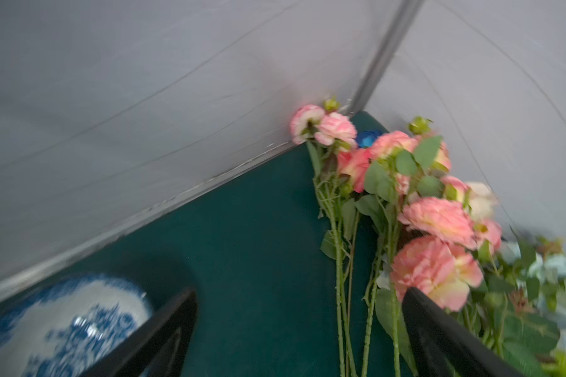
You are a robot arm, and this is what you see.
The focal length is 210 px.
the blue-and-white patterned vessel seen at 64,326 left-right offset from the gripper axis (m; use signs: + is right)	-0.20
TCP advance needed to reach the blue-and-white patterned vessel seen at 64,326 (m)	0.04
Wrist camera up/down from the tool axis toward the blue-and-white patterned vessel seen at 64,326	down
